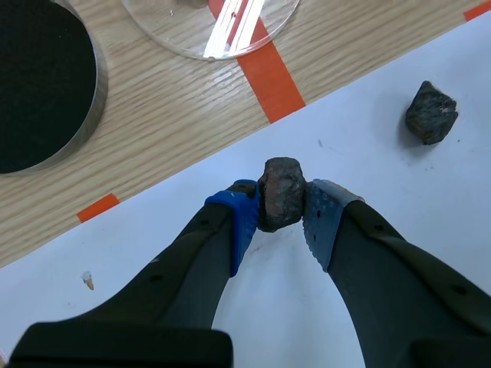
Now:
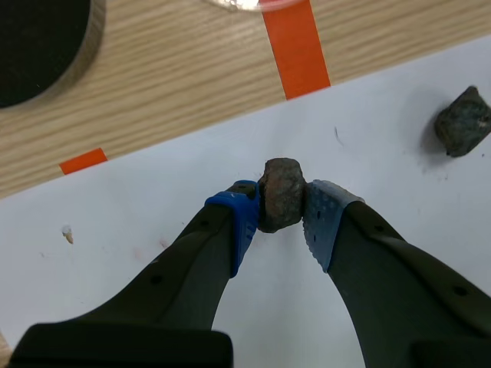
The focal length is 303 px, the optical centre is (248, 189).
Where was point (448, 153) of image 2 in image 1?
[425, 143]
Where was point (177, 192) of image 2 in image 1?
[186, 221]
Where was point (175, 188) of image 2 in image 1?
[184, 219]
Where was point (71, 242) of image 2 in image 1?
[92, 288]
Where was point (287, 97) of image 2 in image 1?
[270, 121]
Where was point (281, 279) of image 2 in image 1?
[299, 293]
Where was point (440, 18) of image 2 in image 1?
[383, 37]
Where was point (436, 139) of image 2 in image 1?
[411, 134]
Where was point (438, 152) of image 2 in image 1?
[416, 145]
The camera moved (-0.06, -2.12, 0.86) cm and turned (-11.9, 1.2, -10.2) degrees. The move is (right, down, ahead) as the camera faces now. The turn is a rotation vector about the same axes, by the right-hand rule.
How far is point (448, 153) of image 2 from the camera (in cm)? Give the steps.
Same point in image 1: (425, 143)
Lens distortion: small
Corrected for the turn = (425, 143) rotated by (11.9, -1.2, 10.2) degrees = (435, 110)
Shift in y = 110 - 153 = -43 px
Pixels from centre = 110 - 189 = -79 px
Depth = (focal length * move down - pixels from centre * move ahead) / shift = (303 * (-2.12) - (-79) * 0.86) / (-43) = (-642.36 - (-67.94)) / (-43) = -574.42 / (-43) = 13.4 cm
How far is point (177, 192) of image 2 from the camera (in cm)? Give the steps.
Same point in image 1: (186, 221)
Lens distortion: small
Corrected for the turn = (186, 221) rotated by (11.9, -1.2, 10.2) degrees = (180, 146)
Shift in y = 146 - 192 = -46 px
Pixels from centre = 146 - 189 = -43 px
Depth = (focal length * move down - pixels from centre * move ahead) / shift = (303 * (-2.12) - (-43) * 0.86) / (-46) = (-642.36 - (-36.98)) / (-46) = -605.38 / (-46) = 13.2 cm
